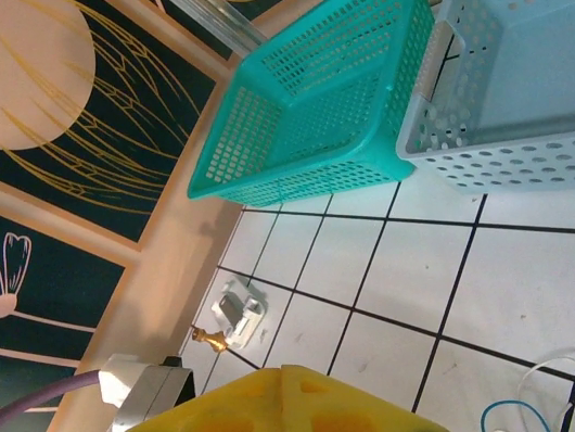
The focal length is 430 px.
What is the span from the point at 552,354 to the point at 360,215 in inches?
9.42

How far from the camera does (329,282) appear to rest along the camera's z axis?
0.47 m

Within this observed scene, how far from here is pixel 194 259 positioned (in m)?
0.74

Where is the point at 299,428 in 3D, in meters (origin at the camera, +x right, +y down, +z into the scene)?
(0.002, 0.033, 0.065)

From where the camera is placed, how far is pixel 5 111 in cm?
57.3

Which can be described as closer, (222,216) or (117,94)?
(117,94)

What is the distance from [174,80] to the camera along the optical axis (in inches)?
27.82

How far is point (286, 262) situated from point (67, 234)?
33.7cm

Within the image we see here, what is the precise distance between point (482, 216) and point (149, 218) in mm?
508

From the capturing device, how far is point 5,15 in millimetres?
569

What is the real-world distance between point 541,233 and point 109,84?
0.60 meters

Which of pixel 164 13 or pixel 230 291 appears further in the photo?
pixel 164 13

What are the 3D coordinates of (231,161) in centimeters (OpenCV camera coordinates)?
(-8.7, -8.4, 66.2)

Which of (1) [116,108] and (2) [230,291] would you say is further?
(1) [116,108]

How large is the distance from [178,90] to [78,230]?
278 millimetres

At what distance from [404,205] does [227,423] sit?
397 millimetres

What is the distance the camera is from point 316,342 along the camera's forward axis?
44.6cm

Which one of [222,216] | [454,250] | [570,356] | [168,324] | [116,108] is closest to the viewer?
[570,356]

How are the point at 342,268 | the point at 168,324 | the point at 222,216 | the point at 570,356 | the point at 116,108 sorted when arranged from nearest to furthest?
the point at 570,356
the point at 342,268
the point at 116,108
the point at 168,324
the point at 222,216

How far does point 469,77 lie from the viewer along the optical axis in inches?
16.11

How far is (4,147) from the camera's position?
1.883 feet

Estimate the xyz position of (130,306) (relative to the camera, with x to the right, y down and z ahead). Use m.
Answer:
(-0.255, 0.147, 0.679)

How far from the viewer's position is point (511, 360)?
30.1 centimetres
